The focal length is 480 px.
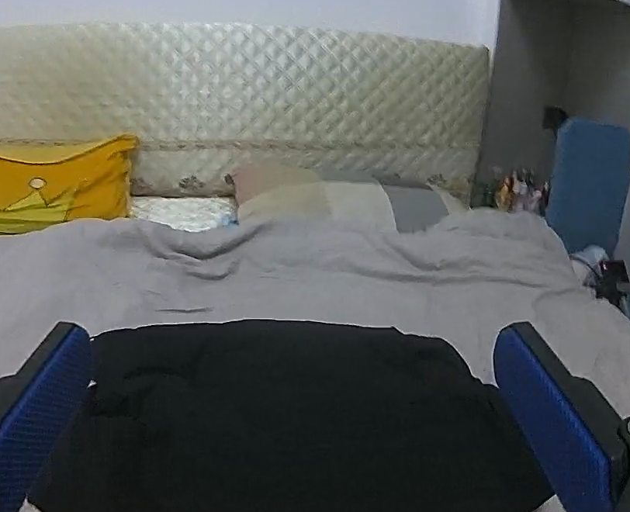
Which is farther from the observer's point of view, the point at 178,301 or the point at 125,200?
the point at 125,200

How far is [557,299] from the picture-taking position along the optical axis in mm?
964

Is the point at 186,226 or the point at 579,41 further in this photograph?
the point at 579,41

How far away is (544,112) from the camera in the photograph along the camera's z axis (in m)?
1.590

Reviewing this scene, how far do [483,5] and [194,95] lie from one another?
103.9cm

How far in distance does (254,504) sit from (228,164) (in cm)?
112.4

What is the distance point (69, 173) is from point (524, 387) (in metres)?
1.251

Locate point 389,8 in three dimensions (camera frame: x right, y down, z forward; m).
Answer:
(0.244, -0.774, 1.358)

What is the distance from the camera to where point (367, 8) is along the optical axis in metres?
1.343

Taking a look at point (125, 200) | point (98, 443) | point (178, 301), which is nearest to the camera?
point (98, 443)

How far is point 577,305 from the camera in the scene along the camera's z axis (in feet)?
3.102

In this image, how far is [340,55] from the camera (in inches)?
51.70

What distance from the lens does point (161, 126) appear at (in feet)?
4.199

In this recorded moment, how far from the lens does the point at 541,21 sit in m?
1.417

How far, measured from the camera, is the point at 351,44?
1.306m

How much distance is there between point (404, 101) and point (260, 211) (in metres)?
0.607

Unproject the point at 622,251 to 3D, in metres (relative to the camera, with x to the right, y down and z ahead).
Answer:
(1.071, 0.022, 1.419)

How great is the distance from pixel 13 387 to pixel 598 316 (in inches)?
42.21

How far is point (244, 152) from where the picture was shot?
137.0 centimetres

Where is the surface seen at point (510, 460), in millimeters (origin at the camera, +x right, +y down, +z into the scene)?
(217, 235, 470)

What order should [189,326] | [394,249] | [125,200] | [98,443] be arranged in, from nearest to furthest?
[98,443] → [189,326] → [394,249] → [125,200]

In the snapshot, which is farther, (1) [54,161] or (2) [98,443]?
(1) [54,161]

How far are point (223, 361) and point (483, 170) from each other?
1384 mm
